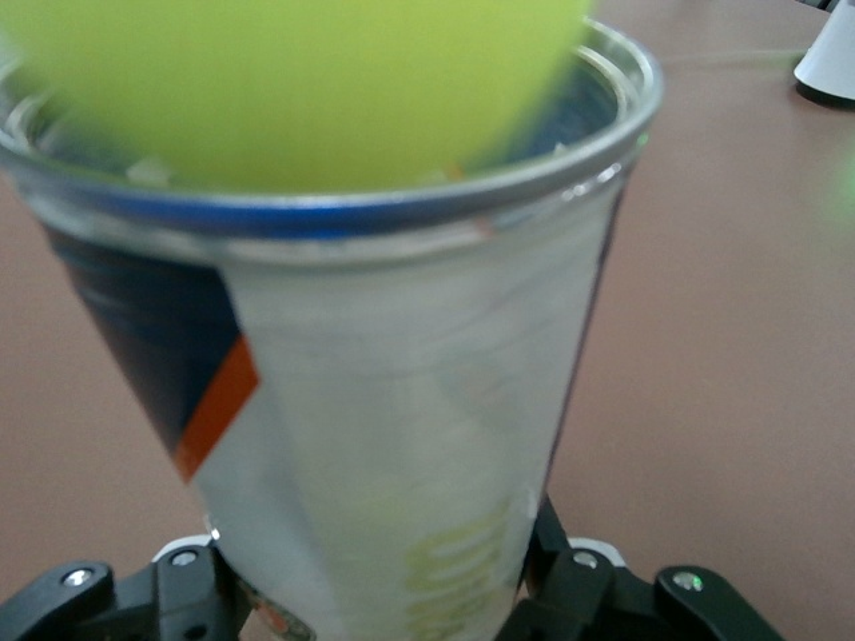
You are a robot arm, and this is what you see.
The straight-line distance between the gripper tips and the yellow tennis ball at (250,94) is 13 cm.
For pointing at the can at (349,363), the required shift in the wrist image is up.
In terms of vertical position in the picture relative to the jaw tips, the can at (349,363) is further up.
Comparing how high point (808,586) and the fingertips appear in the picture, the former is lower.
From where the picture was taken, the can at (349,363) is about 7 cm away.
